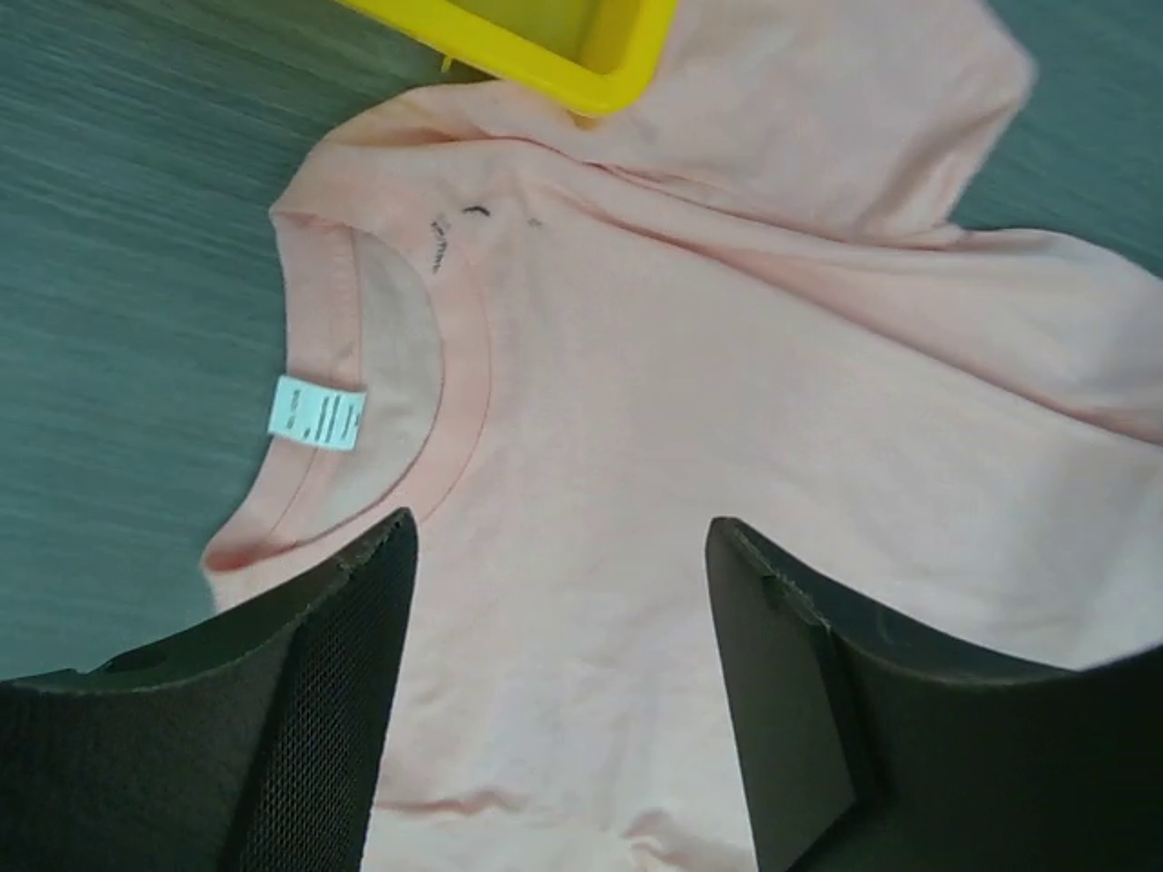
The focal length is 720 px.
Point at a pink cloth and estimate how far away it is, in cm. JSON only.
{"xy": [704, 304], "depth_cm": 33.8}
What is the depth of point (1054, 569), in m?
0.443
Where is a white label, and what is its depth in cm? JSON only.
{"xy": [313, 416], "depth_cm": 29.4}
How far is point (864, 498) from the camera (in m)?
0.389
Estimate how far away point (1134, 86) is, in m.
0.376
